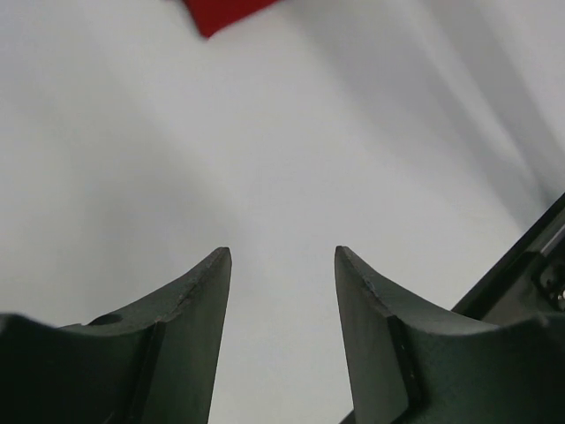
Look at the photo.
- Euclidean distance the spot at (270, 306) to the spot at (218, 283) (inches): 7.9
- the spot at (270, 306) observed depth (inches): 12.3
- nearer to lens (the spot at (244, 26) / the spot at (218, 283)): spot at (218, 283)
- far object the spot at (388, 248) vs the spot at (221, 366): spot at (388, 248)
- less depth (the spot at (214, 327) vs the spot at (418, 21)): spot at (214, 327)
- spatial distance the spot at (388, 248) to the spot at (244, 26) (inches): 10.5
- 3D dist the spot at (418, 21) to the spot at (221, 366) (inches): 16.9
